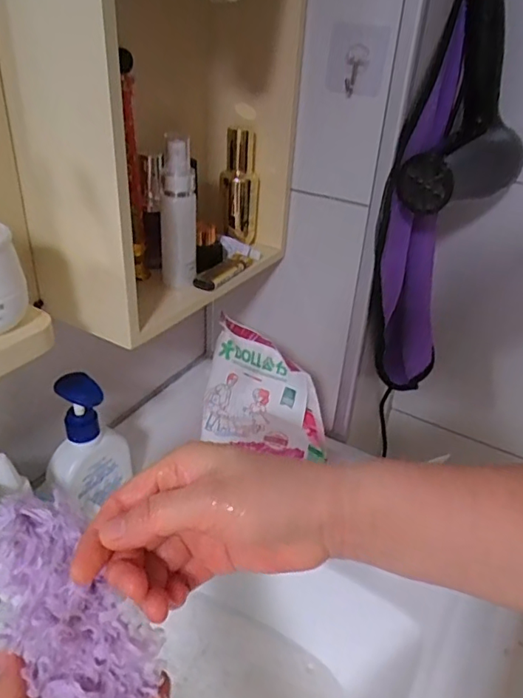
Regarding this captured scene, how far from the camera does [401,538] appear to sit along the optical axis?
280 mm

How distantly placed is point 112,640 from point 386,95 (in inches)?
18.50

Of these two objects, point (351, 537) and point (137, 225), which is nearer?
point (351, 537)

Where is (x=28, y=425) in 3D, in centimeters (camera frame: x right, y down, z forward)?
(-23.4, 7.7, 54.0)

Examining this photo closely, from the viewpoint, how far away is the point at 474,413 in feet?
2.94

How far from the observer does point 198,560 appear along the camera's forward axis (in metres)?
0.30

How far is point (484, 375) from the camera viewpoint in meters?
0.87

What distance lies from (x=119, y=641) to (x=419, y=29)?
1.619ft

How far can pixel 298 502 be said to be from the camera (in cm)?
26.2

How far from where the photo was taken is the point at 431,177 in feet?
1.70

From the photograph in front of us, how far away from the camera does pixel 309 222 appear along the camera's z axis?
1.928 ft

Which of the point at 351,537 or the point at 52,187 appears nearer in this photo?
the point at 351,537

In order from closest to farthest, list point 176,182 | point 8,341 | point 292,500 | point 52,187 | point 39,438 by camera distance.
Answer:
point 292,500 → point 8,341 → point 52,187 → point 176,182 → point 39,438

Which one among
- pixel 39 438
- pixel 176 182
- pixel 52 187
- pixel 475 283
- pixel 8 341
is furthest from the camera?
pixel 475 283

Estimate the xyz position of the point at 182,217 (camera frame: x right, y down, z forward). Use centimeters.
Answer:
(-7.1, -11.9, 48.7)

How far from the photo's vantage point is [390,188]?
1.721 feet

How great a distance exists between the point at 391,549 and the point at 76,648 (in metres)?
0.17

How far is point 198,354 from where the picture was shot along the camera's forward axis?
2.533ft

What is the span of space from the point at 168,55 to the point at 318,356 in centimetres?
37.2

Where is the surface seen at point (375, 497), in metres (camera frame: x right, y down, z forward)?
(0.058, 0.075, 0.274)

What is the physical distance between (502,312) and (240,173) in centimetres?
47.5

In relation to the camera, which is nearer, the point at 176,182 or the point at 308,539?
the point at 308,539

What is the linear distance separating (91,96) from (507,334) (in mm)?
699
